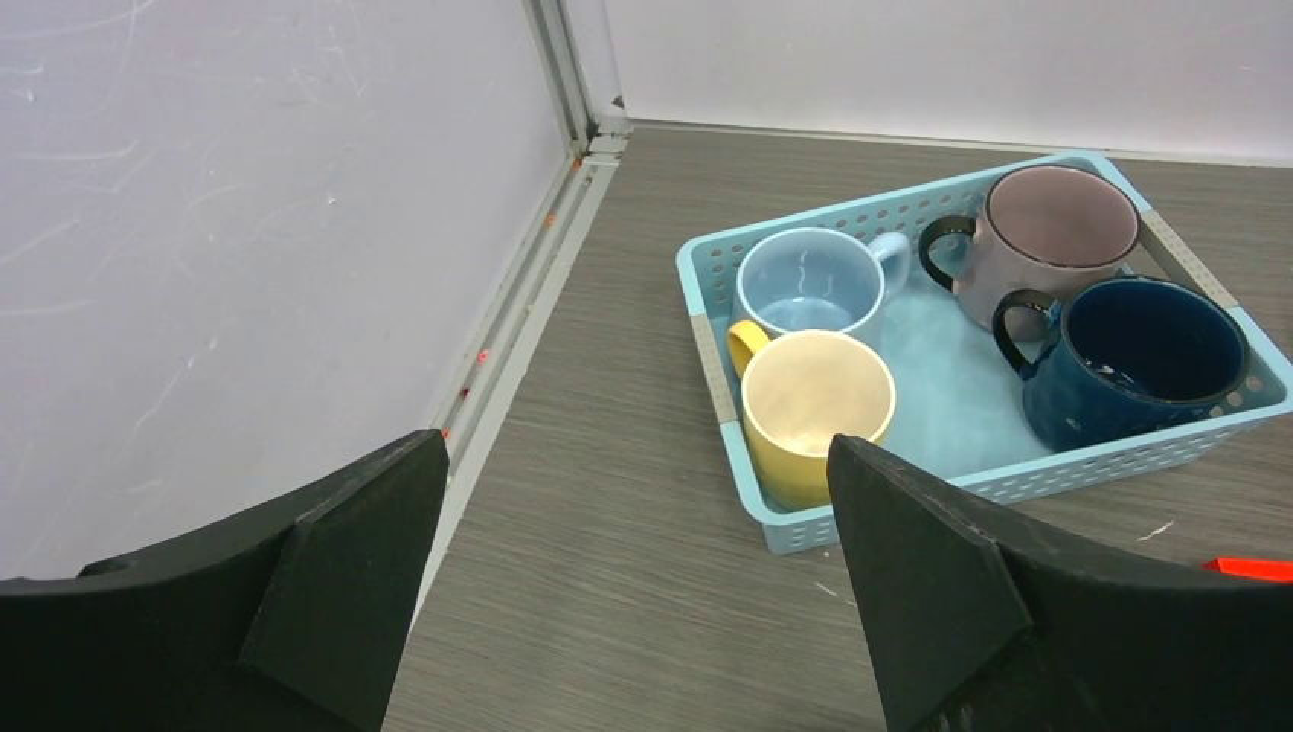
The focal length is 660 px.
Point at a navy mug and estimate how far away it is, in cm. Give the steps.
Position in the image: (1142, 362)
Edges: (1106, 280), (1142, 431)
Span in pixels = sqrt((1142 - 1106)^2 + (431 - 280)^2) = 155 px
Real span: about 9.0 cm
Distance = focal length * real span / span in pixels = 660 * 9.0 / 155 = 38.3 cm
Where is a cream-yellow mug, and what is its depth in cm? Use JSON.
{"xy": [819, 392], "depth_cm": 37.1}
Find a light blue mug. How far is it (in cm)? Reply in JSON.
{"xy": [819, 278], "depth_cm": 44.8}
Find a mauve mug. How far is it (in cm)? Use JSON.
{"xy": [1057, 224], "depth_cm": 41.2}
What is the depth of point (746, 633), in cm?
38.7
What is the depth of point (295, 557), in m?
0.087
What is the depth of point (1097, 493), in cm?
40.0
